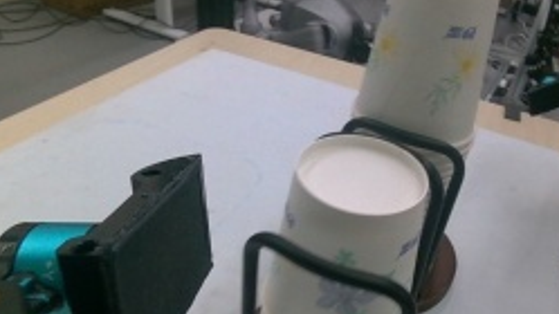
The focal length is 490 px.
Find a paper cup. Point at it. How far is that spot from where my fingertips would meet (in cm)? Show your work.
Where the fingertips would meet: pixel (387, 211), depth ≈ 11.4 cm
Paper cup: pixel (420, 95), depth ≈ 24.3 cm
Ahead = object depth - fingertip depth = 24.3 - 11.4 = 12.9 cm
Right of the fingertips ≈ 2.8 cm
Down from the fingertips ≈ -4.9 cm
Straight-line distance = √(ahead² + right² + down²) = √(12.9² + 2.8² + (-4.9)²) = 14.1 cm
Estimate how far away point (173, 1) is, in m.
2.369
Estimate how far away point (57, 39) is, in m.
2.045
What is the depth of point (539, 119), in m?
0.607
